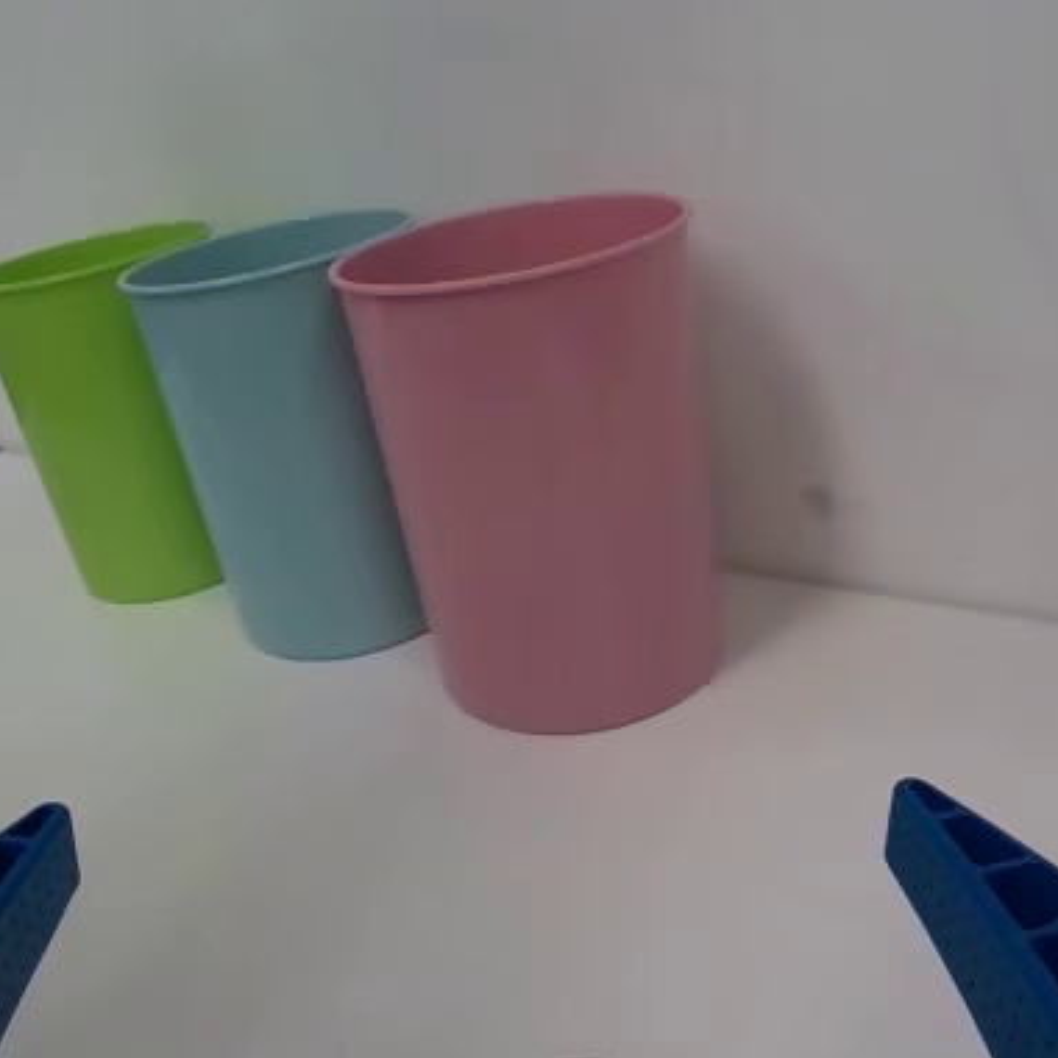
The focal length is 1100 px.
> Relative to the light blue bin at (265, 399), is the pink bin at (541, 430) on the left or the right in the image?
right
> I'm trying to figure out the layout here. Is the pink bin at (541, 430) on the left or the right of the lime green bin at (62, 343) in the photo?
right
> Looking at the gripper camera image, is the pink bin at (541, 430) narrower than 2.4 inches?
no
